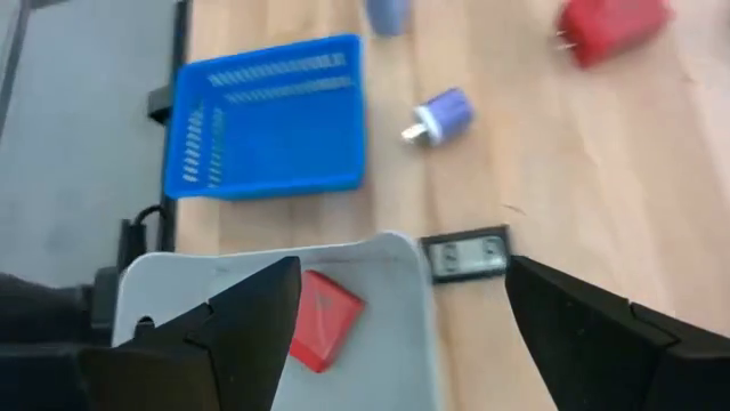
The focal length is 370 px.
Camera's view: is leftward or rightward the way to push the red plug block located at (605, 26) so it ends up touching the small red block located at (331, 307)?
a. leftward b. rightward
a
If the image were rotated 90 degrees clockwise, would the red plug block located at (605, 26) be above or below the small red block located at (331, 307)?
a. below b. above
a
